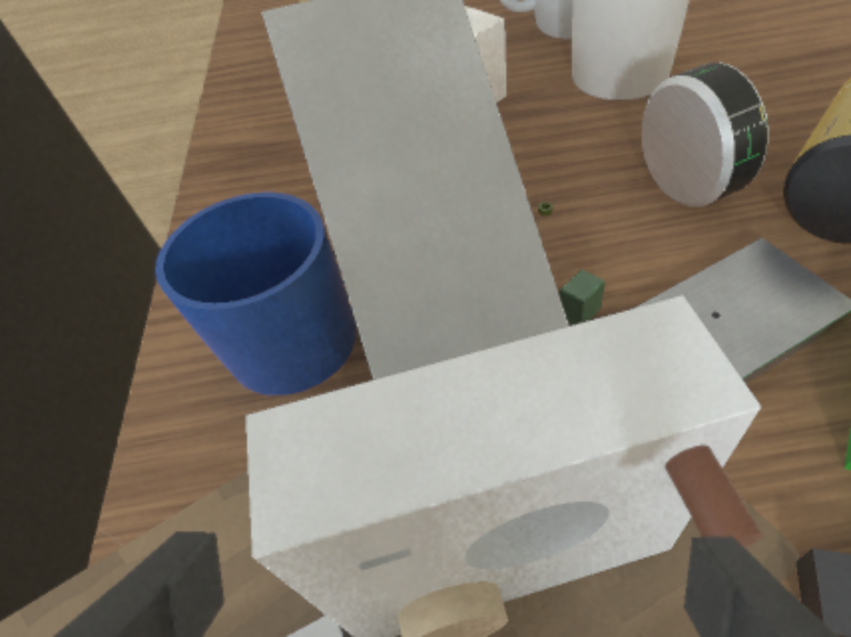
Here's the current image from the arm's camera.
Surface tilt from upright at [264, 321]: 1°
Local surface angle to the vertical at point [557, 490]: 0°
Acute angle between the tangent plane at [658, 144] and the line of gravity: 0°
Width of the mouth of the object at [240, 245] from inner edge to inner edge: 8.0 cm
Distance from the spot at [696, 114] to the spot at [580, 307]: 14.4 cm
